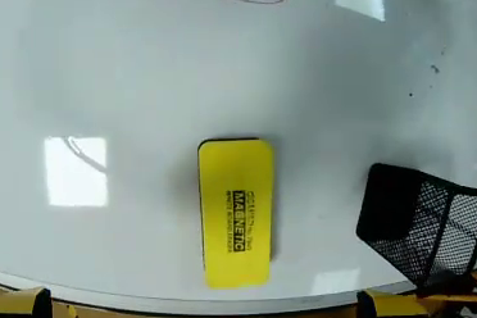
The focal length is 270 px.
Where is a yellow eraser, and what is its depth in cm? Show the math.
Position in the image: (236, 168)
Edges: (201, 213), (271, 213)
Size in the image = 271 − 201 = 70 px
Physical size ≈ 4.8 cm
Distance = focal length × physical size ÷ size in the image = 270 × 4.8 ÷ 70 = 18.5 cm
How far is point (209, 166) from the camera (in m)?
0.177
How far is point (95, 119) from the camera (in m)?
0.190
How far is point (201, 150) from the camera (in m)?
0.175
